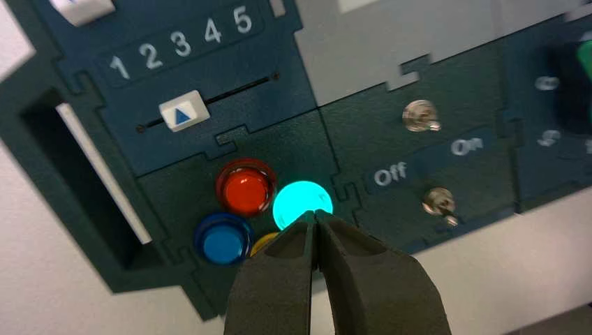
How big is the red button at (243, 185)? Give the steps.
True size ≈ 2.9 cm
Endpoints: (218, 177), (272, 195)
Size in the image = √((272 - 218)² + (195 - 177)²) = 57 px
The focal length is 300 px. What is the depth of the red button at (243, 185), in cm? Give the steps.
Depth = focal length · true size / size in the image = 300 · 2.9 / 57 = 15.3 cm
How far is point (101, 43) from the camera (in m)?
0.132
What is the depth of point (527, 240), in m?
0.308
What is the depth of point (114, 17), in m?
0.129
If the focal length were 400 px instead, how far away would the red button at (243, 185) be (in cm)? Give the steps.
Depth = focal length · true size / size in the image = 400 · 2.9 / 57 = 20.4 cm
